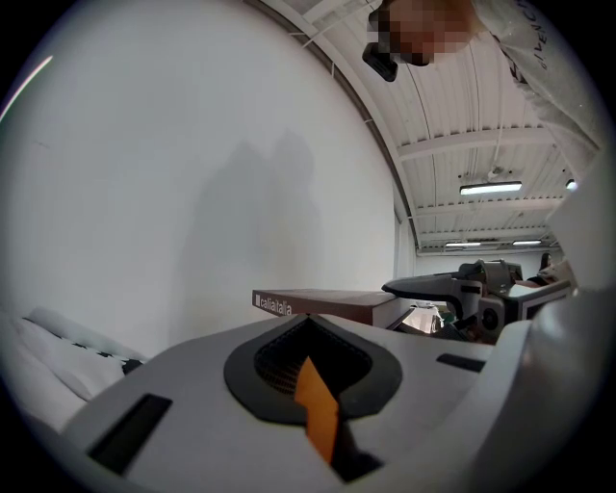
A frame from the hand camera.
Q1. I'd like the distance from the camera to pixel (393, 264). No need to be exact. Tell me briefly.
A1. Close to 1574 millimetres.

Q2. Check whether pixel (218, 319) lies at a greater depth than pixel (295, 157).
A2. no

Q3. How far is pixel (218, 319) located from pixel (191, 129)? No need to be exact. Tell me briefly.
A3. Around 492 millimetres, point to point.

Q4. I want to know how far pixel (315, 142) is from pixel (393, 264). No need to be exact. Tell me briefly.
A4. They're about 1558 millimetres apart.

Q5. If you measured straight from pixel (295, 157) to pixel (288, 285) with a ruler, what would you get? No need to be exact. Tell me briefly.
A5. It's about 480 millimetres.

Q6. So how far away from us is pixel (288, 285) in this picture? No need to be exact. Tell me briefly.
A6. The depth is 466 millimetres.

